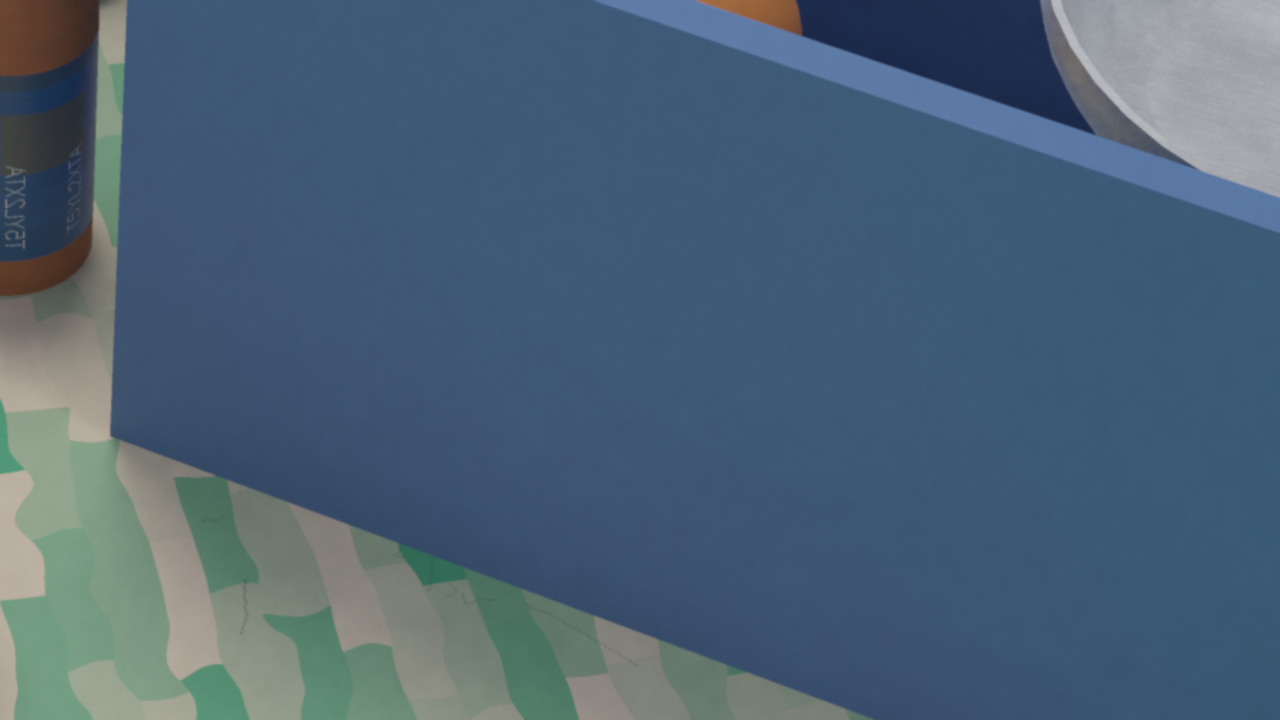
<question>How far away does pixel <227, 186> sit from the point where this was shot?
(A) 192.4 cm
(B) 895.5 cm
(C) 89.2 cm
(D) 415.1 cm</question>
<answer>C</answer>
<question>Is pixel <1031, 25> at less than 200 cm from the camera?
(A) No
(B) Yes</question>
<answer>B</answer>
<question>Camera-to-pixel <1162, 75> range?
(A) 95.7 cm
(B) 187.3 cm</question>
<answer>A</answer>
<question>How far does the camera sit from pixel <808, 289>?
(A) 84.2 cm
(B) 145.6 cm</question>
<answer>A</answer>
